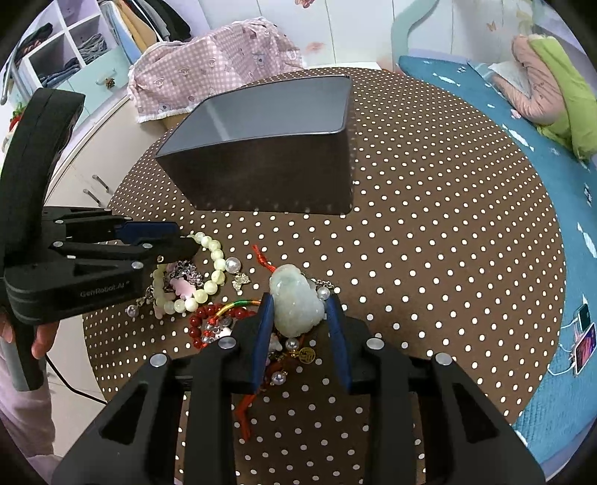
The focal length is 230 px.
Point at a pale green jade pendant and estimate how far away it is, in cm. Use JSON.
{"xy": [296, 305], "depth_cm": 11.1}
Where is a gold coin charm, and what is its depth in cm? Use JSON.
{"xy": [306, 353], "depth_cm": 11.6}
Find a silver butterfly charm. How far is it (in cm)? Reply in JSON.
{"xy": [241, 280], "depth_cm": 14.7}
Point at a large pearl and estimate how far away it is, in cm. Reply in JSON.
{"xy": [232, 264], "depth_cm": 14.9}
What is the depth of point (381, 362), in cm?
6.4
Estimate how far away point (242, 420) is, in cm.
10.1
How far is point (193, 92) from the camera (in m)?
0.735
